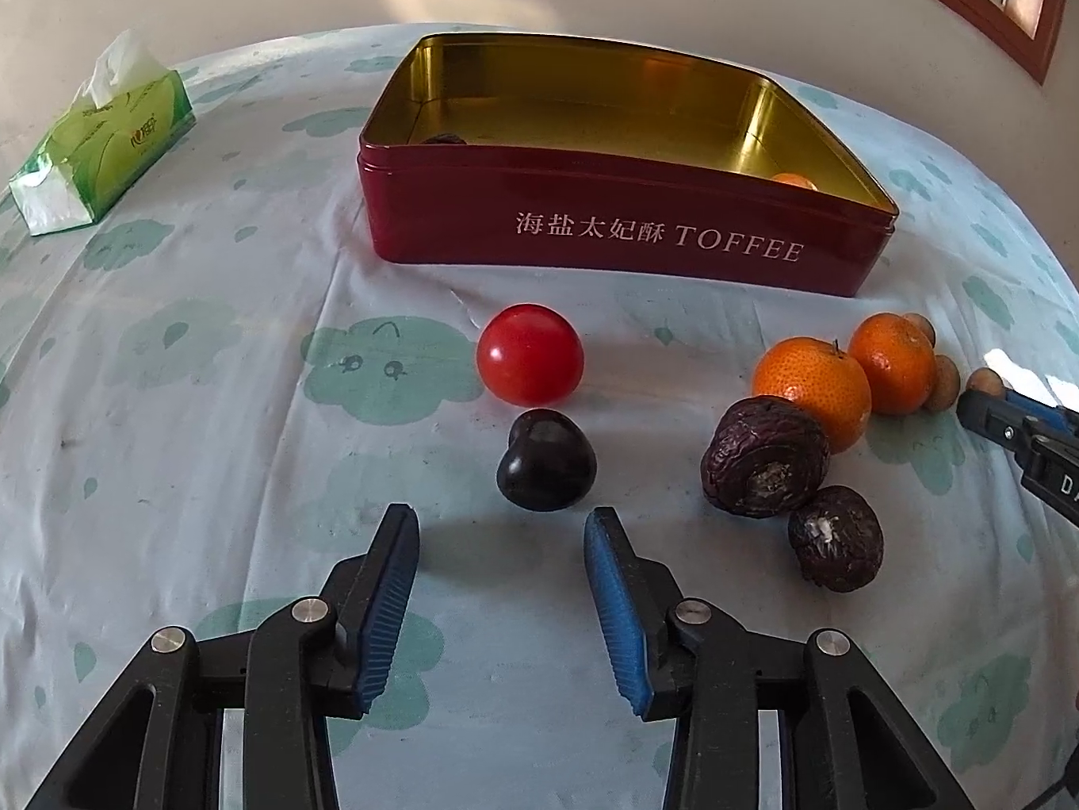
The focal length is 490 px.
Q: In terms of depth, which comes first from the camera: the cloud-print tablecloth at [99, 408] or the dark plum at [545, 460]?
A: dark plum
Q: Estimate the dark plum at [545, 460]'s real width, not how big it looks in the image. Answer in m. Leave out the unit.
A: 0.024
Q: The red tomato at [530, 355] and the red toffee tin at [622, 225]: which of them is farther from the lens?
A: red toffee tin
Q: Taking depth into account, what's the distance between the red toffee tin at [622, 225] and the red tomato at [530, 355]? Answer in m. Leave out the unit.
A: 0.073
